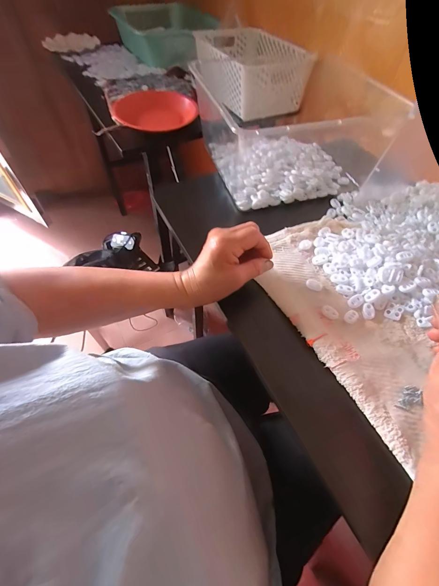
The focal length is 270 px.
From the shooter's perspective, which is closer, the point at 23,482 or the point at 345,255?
the point at 23,482

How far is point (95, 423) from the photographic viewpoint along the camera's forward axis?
0.578 ft

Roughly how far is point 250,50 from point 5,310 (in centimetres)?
97.9

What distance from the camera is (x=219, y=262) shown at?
0.30 m

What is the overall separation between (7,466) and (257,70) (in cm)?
77.1

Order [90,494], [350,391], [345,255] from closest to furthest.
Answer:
[90,494], [350,391], [345,255]

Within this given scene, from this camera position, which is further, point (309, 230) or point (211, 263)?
point (309, 230)

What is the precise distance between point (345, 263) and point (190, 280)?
222mm

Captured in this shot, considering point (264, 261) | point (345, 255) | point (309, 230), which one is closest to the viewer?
point (264, 261)

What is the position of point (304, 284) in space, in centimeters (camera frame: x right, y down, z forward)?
(11.9, -1.2, 37.5)

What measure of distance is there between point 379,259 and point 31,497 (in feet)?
1.40

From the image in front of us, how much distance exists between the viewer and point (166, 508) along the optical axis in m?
0.17

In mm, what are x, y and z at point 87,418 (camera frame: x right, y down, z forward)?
(-86, 82, 175)

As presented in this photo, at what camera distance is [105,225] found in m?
1.70

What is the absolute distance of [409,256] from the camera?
1.213ft

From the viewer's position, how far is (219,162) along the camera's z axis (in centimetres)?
54.9

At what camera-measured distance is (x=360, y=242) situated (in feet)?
1.32

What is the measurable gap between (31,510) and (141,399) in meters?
0.09

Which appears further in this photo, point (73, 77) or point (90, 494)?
point (73, 77)

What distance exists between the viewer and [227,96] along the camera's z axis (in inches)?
24.40

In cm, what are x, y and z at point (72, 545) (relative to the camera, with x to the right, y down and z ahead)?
(-7.4, 12.8, 13.5)

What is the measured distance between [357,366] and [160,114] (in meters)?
0.70

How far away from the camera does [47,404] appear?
6.57 inches
